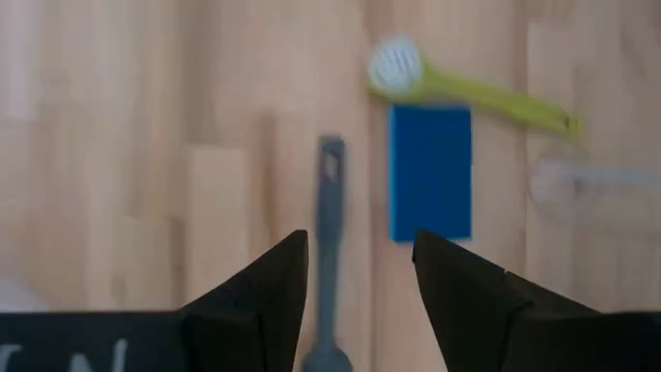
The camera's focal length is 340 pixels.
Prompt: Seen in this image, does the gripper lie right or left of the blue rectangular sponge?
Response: left

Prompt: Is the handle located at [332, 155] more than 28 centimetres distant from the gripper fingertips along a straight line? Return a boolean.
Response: False

